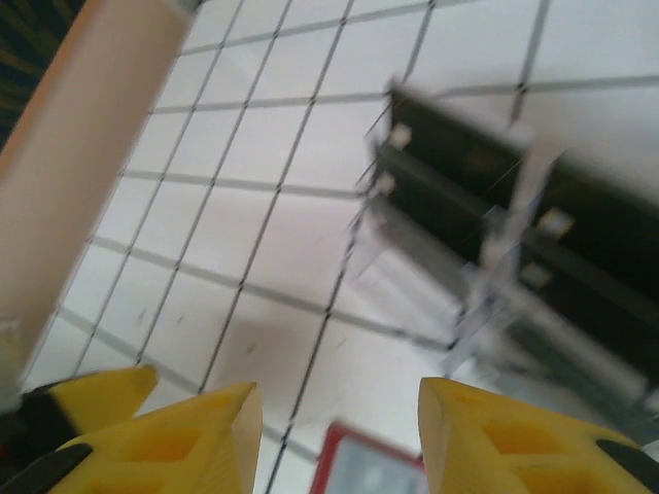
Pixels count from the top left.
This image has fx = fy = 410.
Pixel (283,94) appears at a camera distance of 44.1 centimetres.
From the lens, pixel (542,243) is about 18.2 centimetres away.
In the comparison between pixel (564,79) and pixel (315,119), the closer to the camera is pixel (564,79).
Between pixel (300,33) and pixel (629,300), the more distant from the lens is pixel (300,33).
